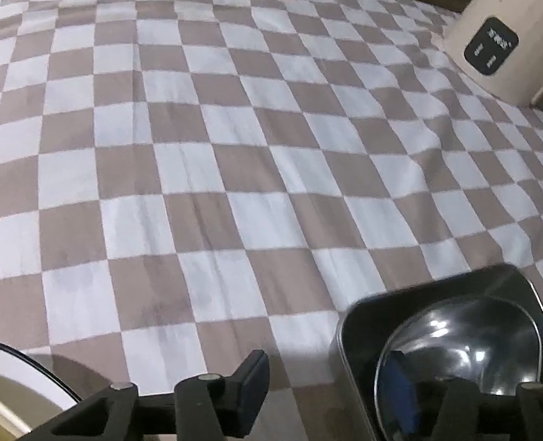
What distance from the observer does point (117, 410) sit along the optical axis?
0.081m

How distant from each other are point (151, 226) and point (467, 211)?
0.756ft

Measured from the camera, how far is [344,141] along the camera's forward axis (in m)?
0.294

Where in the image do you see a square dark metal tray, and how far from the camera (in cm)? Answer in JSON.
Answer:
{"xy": [434, 295], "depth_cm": 17.9}

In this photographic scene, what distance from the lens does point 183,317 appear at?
0.197m

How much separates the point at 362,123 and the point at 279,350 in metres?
0.197

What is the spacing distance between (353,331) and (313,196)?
0.380ft

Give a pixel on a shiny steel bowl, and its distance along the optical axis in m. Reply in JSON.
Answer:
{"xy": [469, 359], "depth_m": 0.183}

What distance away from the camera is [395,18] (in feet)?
1.487

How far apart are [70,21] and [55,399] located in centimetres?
33.0

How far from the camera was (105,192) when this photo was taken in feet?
0.740

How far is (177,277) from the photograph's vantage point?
0.683ft

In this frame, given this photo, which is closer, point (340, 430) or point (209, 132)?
point (340, 430)

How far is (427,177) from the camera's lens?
0.969 ft

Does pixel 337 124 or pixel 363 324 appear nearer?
pixel 363 324

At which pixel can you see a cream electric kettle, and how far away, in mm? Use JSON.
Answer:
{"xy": [538, 31], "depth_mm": 335}

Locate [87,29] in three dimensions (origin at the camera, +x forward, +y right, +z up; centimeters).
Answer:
(30.8, -17.1, 17.6)

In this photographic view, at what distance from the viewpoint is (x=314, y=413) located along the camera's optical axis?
18.3 cm

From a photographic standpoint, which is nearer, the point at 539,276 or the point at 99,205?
the point at 99,205

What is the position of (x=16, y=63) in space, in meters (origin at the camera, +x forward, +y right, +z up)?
(0.269, -0.218, 0.137)
